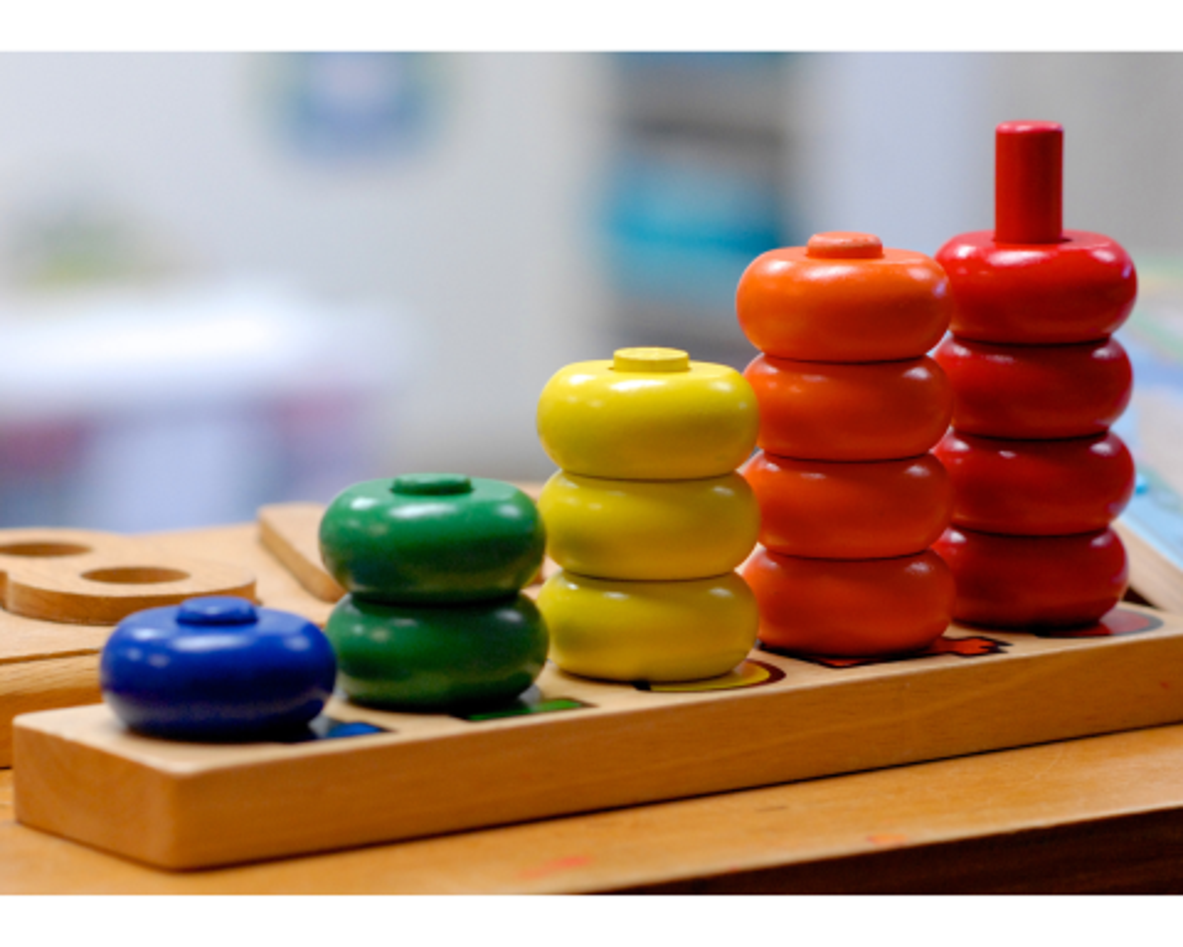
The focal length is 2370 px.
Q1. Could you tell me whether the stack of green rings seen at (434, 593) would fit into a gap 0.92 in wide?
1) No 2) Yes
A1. 1

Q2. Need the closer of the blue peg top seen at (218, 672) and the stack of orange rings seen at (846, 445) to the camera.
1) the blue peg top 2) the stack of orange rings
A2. 1

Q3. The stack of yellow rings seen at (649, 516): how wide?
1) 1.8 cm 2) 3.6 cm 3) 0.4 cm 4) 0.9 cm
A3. 2

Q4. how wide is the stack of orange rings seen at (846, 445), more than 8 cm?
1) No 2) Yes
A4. 1

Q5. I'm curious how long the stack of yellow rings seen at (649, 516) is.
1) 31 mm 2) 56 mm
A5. 2

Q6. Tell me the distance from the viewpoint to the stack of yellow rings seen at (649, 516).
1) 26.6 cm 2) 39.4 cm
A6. 2

